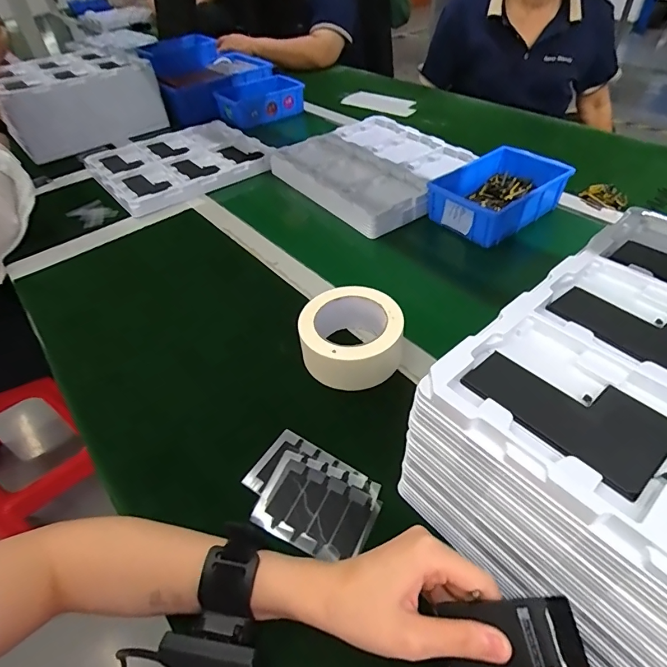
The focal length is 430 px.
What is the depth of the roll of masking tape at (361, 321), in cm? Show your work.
Opposite edges: (297, 327), (404, 327)
Actual size ~ 11.7 cm
Size in the image = 404 - 297 = 107 px
Depth = focal length * actual size / size in the image = 430 * 11.7 / 107 = 47.0 cm
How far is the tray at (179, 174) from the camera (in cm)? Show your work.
Opposite edges: (104, 189), (261, 142)
Actual size ~ 33.9 cm
Size in the image = sqrt((261 - 104)**2 + (189 - 142)**2) = 164 px
Depth = focal length * actual size / size in the image = 430 * 33.9 / 164 = 88.9 cm
